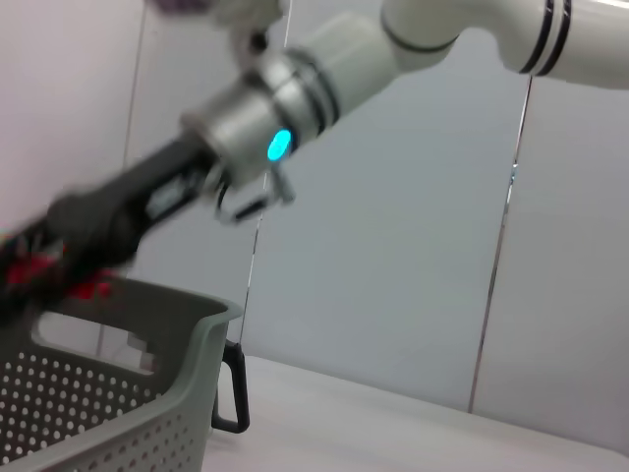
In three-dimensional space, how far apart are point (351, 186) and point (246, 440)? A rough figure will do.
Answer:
46 centimeters.
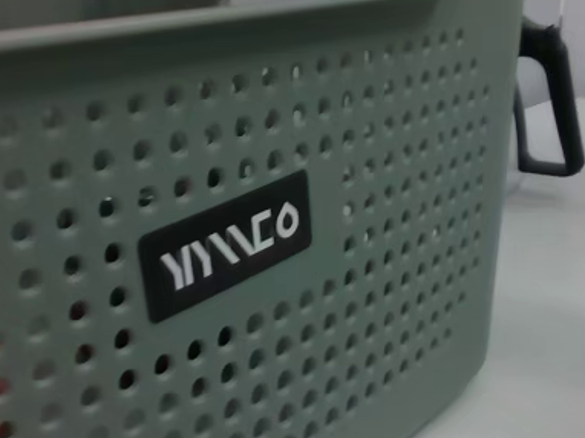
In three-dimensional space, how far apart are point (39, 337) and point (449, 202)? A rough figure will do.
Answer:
16 centimeters.
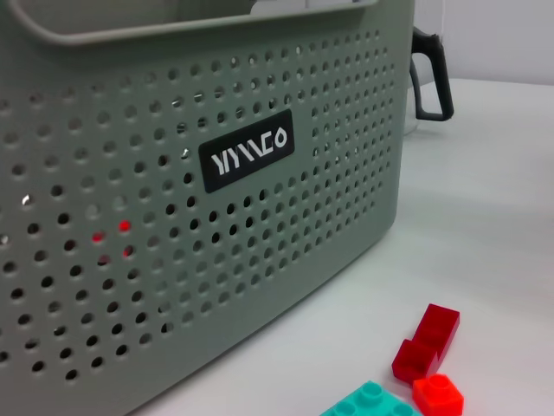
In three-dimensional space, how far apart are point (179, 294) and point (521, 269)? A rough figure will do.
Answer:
22 centimeters.
